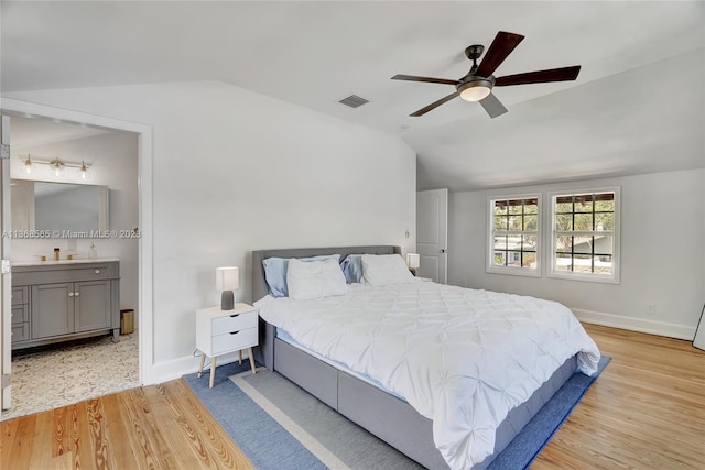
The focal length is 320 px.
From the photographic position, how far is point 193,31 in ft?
6.97

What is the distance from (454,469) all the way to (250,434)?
4.41 feet

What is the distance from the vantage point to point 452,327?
222 centimetres

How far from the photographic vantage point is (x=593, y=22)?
2.30 meters

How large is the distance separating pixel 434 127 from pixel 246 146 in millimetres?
2779

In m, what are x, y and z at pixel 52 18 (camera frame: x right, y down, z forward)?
(-1.53, -1.11, 1.64)

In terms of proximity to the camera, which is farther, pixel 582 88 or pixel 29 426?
pixel 582 88

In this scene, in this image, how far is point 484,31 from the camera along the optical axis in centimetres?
233

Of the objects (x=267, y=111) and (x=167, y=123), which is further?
(x=267, y=111)

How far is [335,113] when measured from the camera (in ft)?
13.7

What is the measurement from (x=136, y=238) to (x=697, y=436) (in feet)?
19.6

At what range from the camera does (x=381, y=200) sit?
497 cm

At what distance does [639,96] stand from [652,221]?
192cm

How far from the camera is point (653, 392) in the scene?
2754mm

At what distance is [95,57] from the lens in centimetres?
214

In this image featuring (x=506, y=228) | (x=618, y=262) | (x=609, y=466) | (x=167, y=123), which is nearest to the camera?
(x=609, y=466)

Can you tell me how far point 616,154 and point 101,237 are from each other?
22.4 ft

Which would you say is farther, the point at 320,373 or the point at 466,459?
the point at 320,373

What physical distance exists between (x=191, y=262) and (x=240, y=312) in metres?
0.71

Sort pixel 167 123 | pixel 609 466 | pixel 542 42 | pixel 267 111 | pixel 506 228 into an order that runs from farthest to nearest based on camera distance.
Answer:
1. pixel 506 228
2. pixel 267 111
3. pixel 167 123
4. pixel 542 42
5. pixel 609 466

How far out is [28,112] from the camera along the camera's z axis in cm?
236

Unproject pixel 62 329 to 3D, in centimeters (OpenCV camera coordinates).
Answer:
(-322, 105, 356)

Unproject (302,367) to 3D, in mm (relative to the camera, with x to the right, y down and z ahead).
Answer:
(-417, 1099, 2670)
